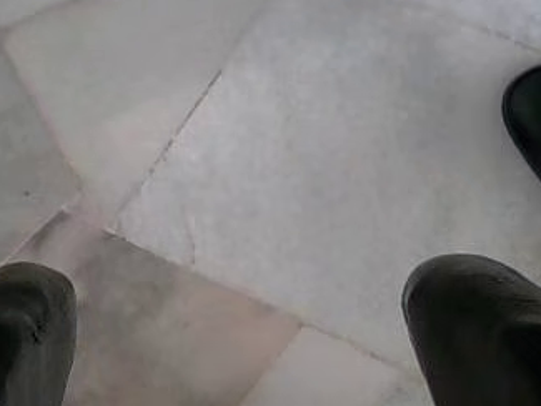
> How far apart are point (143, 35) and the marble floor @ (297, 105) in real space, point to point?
About 17.2 cm.
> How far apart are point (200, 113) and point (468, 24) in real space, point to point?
About 26.4 cm.
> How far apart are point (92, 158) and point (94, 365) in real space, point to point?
About 23.5 cm.
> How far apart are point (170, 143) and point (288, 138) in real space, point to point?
About 12.7 cm.
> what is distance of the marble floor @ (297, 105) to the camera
About 68.2 cm.
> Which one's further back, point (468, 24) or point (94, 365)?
Point (94, 365).
